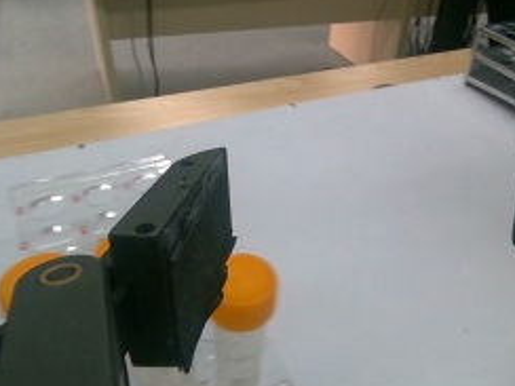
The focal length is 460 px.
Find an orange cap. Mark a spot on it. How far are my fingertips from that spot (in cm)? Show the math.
Where the fingertips would meet: pixel (367, 180), depth ~ 11.2 cm
Orange cap: pixel (243, 311), depth ~ 12.7 cm
Ahead = object depth - fingertip depth = 12.7 - 11.2 = 1.5 cm
Right of the fingertips ~ -3.3 cm
Down from the fingertips ~ 3.6 cm
Straight-line distance = sqrt(ahead**2 + right**2 + down**2) = sqrt(1.5**2 + (-3.3)**2 + 3.6**2) = 5.1 cm
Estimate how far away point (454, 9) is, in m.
1.504
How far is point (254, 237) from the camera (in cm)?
31.5
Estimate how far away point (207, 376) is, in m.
0.160
